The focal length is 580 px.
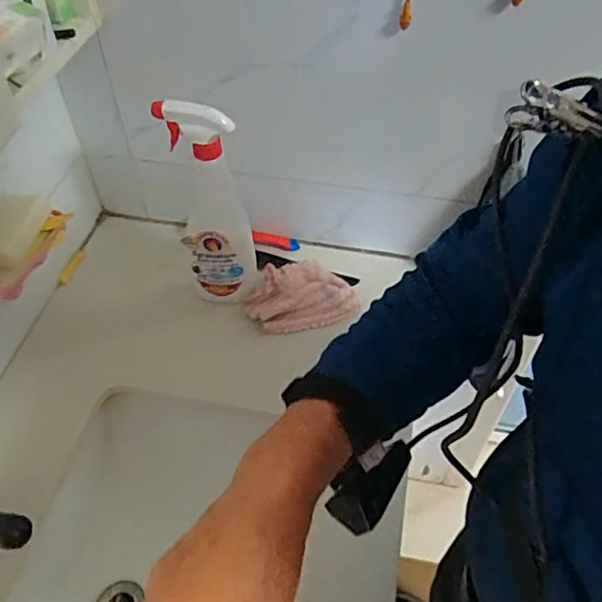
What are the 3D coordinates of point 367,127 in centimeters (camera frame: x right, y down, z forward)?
(8.4, -22.0, 73.3)

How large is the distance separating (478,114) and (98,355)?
56.9cm

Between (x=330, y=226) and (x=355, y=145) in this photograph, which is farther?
(x=330, y=226)

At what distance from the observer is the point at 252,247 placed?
87.9 cm

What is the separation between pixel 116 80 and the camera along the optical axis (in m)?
0.785

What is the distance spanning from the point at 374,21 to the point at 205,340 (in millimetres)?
450

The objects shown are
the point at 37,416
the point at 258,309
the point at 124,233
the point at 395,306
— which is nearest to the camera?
the point at 395,306

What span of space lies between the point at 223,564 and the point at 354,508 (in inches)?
4.27

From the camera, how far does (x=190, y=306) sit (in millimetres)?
844

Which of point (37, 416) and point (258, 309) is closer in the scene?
point (37, 416)

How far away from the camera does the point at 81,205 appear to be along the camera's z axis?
0.904 m

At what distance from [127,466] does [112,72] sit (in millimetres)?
518

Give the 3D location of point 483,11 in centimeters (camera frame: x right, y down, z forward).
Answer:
(18.8, -29.8, 59.7)

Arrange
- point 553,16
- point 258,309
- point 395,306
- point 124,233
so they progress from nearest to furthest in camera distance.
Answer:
point 395,306, point 553,16, point 258,309, point 124,233

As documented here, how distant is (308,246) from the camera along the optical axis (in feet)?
2.952

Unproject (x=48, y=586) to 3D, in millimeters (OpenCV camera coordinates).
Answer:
(-304, 344, 698)

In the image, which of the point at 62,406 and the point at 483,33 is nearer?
the point at 483,33

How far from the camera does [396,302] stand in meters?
0.427

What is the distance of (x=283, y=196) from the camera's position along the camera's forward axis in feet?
2.722

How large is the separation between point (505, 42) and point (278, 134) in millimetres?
290

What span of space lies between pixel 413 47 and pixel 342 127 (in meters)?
0.134

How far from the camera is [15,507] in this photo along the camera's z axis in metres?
0.690

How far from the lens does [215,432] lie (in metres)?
0.809
